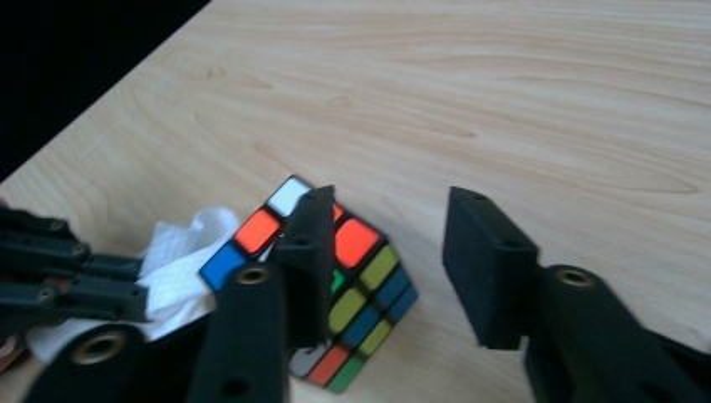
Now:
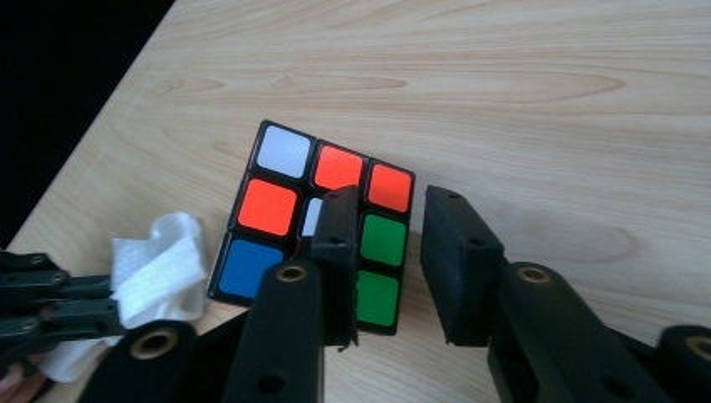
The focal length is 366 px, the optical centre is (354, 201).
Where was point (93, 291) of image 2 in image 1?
[118, 272]
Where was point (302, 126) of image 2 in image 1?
[356, 151]
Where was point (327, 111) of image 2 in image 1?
[387, 142]
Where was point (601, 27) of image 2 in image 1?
[676, 132]
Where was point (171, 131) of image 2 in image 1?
[206, 119]
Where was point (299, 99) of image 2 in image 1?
[356, 123]
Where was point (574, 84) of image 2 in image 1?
[647, 179]
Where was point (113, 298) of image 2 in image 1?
[142, 283]
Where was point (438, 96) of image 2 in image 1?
[507, 156]
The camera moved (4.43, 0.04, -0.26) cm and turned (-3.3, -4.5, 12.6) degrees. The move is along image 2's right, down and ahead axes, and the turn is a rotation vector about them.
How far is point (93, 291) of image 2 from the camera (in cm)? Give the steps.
Same point in image 1: (118, 272)
Lens distortion: small
With the camera's turn undone = (118, 272) rotated by (3.3, 4.5, -12.6) degrees = (177, 292)
Parallax in x = 177 − 93 = 84 px
Pixels from centre = 177 − 354 = -177 px
Depth = (focal length × move right − pixels from centre × move ahead) ÷ parallax = (366 × 4.43 − (-177) × (-0.26)) ÷ 84 = (1621.38 − 46.02) ÷ 84 = 1575.36 ÷ 84 = 18.8 cm
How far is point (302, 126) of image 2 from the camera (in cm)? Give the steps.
Same point in image 1: (356, 151)
Lens distortion: small
With the camera's turn undone = (356, 151) rotated by (3.3, 4.5, -12.6) degrees = (371, 127)
Parallax in x = 371 − 302 = 69 px
Pixels from centre = 371 − 354 = 17 px
Depth = (focal length × move right − pixels from centre × move ahead) ÷ parallax = (366 × 4.43 − 17 × (-0.26)) ÷ 69 = (1621.38 − (-4.42)) ÷ 69 = 1625.8 ÷ 69 = 23.6 cm
